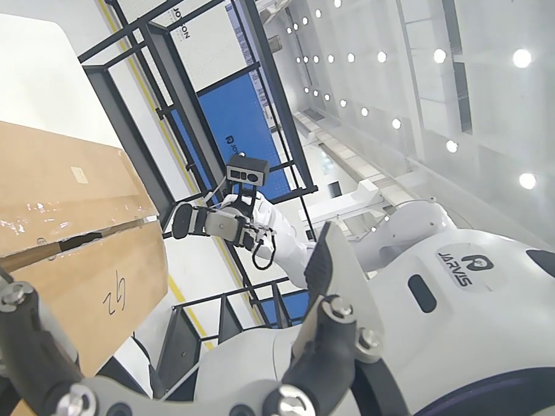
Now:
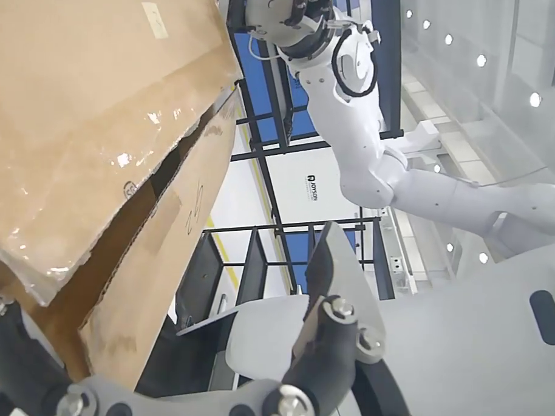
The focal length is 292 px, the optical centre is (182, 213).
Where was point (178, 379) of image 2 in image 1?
out of view
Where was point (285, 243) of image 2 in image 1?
[261, 309]
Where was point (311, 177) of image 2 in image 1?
hidden
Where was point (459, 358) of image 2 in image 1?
hidden
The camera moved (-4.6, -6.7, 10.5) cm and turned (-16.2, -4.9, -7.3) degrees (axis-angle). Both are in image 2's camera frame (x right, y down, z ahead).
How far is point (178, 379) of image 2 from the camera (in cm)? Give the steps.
Match in image 1: out of view, so can't triangulate
Depth ≈ 80.0 cm
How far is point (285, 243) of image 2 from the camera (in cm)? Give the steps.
Match in image 1: (261, 309)
Lens distortion: small
Corrected for the turn = (261, 309) rotated by (16.2, 4.9, 7.3) degrees = (276, 235)
Parallax in x = 276 - 285 = -9 px, too small to triangulate
Depth ≈ 348.7 cm
